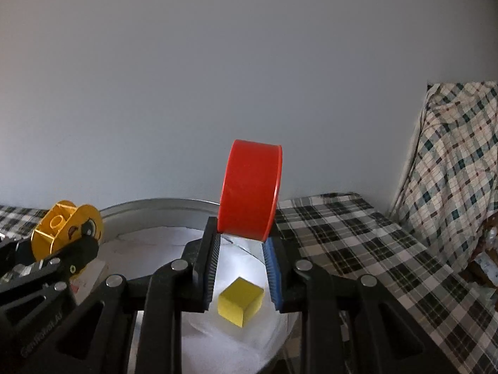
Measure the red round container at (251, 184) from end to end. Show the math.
Actual size: about 4.7 cm
Edges: (242, 236), (258, 143)
Size in pixels = sqrt((258 - 242)^2 + (236 - 143)^2) = 94 px
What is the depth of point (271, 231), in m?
0.11
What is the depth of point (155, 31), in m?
0.28
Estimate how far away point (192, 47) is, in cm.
30.4
